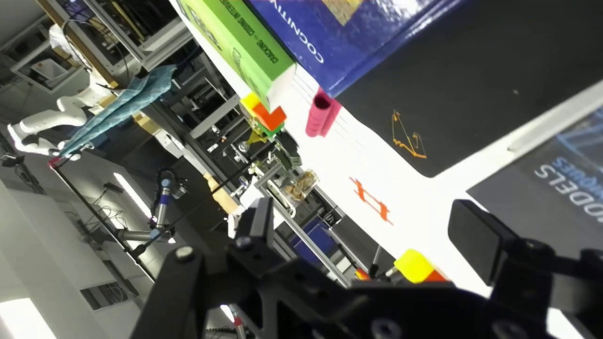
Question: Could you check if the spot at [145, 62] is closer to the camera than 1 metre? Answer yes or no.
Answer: no

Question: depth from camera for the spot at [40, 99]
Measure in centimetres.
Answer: approx. 392.1 centimetres

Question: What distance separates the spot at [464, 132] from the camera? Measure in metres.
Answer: approx. 0.264 metres

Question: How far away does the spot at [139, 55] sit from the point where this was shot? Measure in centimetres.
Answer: approx. 148.3 centimetres

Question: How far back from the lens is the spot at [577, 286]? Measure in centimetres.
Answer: approx. 9.8 centimetres

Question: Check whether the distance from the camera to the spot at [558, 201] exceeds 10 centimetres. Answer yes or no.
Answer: yes

